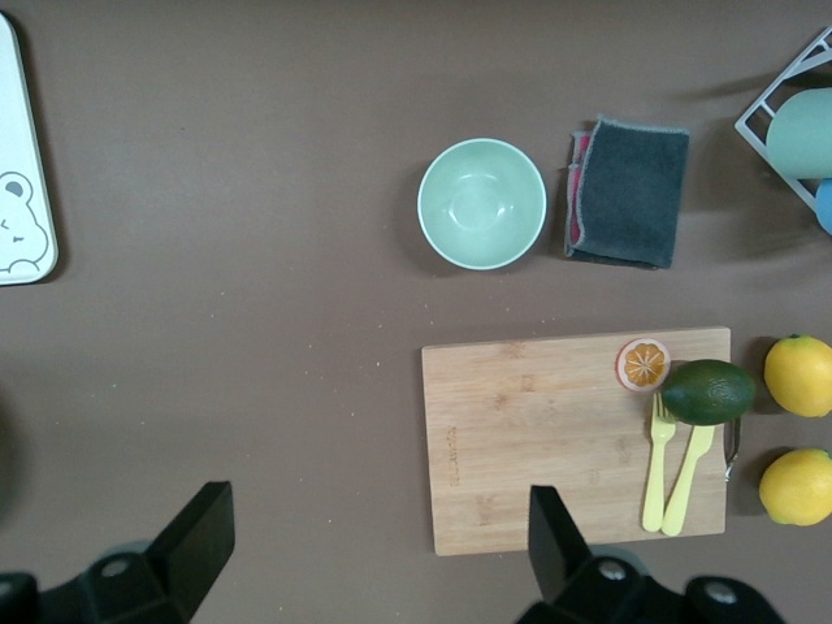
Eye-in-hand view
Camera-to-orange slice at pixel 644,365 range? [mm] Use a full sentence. In camera coordinates, the orange slice at pixel 644,365 has a depth of 531 millimeters.
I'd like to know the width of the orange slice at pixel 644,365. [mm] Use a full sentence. In reality, the orange slice at pixel 644,365 is 59 millimeters wide.
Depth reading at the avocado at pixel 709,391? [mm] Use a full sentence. The avocado at pixel 709,391 has a depth from the camera of 478 millimeters.
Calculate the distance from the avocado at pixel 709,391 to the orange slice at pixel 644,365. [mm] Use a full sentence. The distance from the avocado at pixel 709,391 to the orange slice at pixel 644,365 is 69 millimeters.
